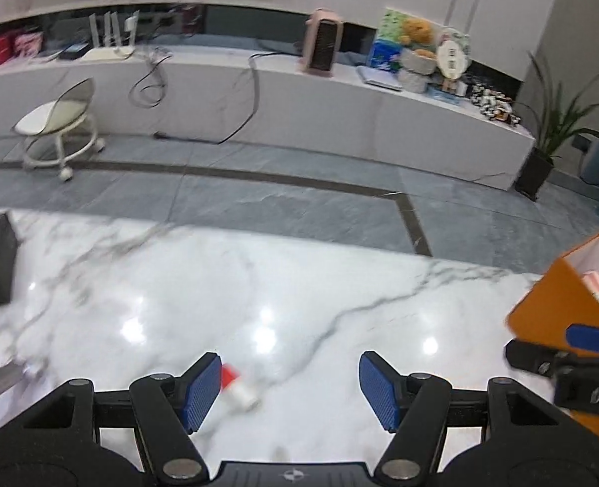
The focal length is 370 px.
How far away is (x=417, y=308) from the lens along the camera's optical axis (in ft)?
1.30

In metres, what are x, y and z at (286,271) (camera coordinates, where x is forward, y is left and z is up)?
(0.399, 0.014, -0.030)

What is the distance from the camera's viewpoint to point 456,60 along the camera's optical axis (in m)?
1.33

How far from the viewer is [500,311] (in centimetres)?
41.9

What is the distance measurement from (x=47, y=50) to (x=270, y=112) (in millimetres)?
1100

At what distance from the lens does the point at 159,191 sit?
3.616ft

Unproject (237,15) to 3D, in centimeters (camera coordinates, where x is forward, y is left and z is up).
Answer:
(131.4, 24.7, 94.2)

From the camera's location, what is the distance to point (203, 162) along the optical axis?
1257 mm

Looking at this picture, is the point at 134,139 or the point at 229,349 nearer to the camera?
the point at 229,349

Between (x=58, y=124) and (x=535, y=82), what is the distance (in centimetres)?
205.2

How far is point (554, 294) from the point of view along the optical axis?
338 mm

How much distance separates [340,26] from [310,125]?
398 millimetres

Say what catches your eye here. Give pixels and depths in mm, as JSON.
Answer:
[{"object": "white marbled table", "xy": [171, 287], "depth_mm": 356}]

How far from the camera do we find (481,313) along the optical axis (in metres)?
0.41

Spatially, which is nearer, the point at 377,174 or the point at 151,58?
the point at 151,58

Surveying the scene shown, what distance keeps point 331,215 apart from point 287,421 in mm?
924

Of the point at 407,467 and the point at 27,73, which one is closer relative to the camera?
the point at 407,467

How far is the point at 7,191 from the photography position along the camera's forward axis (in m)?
0.99
